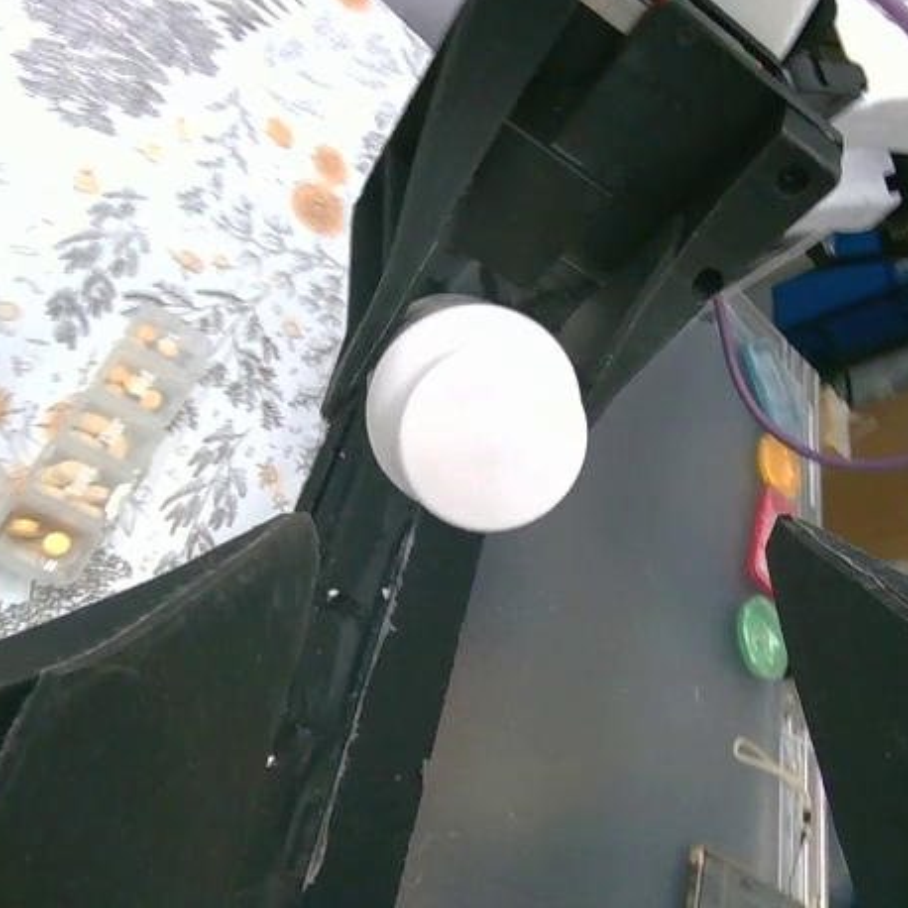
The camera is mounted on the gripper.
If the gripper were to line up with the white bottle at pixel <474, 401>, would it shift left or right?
left
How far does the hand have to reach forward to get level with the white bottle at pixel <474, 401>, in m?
0.023 m
